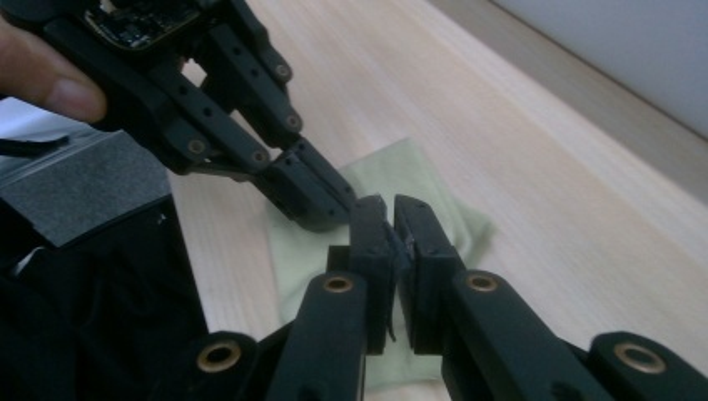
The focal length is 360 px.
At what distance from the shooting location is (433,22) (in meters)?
0.250

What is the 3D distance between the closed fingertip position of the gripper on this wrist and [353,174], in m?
0.083

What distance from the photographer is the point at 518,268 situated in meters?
0.155

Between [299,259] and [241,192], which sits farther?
[241,192]

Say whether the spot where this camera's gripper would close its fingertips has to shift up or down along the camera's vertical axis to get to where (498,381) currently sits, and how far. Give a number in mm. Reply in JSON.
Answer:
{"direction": "down", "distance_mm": 17}

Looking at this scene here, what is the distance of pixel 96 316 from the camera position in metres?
0.233

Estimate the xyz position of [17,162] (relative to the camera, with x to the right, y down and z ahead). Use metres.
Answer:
(-1.018, -0.114, 1.093)

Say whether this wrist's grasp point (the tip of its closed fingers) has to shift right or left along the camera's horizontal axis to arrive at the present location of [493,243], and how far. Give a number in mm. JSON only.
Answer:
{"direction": "right", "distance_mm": 54}

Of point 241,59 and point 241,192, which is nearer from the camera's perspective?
point 241,59

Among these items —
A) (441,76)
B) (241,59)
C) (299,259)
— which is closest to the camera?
(241,59)

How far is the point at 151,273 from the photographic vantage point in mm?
261

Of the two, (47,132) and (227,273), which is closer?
(227,273)

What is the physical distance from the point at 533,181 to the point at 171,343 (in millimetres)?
236

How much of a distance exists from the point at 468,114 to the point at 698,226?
4.44 inches

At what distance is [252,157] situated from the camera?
0.137 metres

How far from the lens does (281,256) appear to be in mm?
173

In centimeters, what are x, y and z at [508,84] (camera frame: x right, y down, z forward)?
(9.0, -6.8, 21.0)

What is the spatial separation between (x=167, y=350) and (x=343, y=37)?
0.786ft

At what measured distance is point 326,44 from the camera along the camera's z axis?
10.00 inches

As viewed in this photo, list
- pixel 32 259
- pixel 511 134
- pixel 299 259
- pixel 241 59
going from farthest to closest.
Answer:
pixel 32 259, pixel 511 134, pixel 299 259, pixel 241 59

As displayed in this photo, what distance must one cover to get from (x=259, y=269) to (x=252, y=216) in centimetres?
3.0

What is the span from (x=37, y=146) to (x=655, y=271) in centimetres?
148.4

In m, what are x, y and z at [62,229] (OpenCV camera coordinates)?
(-0.762, 0.077, 0.944)

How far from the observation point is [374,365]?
14.2cm

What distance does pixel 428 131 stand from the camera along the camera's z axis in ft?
0.658

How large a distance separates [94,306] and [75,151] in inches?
43.67

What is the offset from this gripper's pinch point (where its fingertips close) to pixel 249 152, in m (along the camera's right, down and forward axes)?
(-0.048, -0.024, 0.024)
